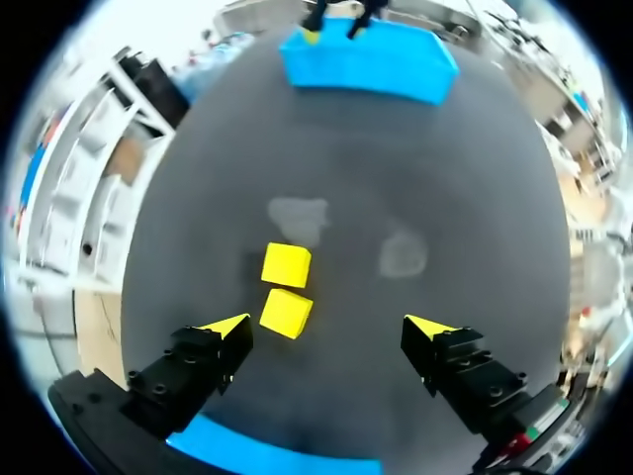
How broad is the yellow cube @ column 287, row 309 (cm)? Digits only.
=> 3.3
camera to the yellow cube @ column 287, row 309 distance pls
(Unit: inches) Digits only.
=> 5.8
